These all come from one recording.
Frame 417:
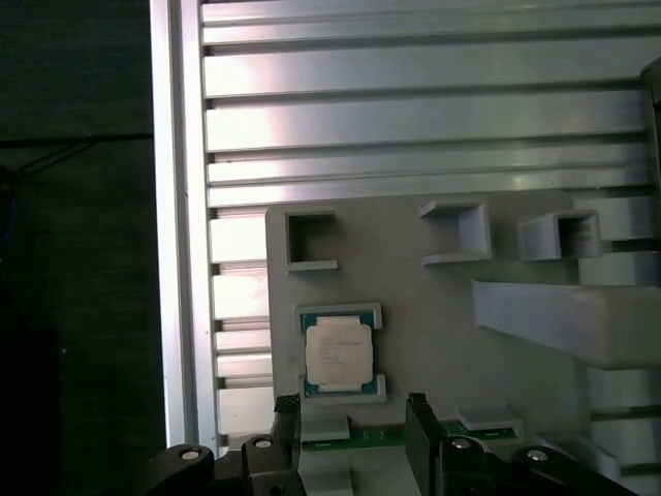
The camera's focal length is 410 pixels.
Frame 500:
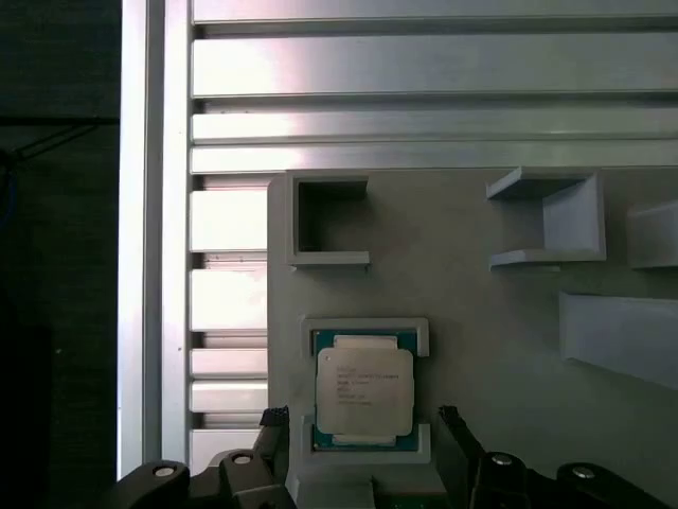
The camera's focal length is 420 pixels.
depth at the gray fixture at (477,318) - 20.3 cm
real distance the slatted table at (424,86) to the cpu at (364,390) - 15.3 cm
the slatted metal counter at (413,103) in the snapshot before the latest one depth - 29.7 cm
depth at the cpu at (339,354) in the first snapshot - 26.6 cm
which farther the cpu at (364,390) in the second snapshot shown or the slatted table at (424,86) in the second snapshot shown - the slatted table
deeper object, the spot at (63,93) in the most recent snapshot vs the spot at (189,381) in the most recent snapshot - the spot at (63,93) in the most recent snapshot
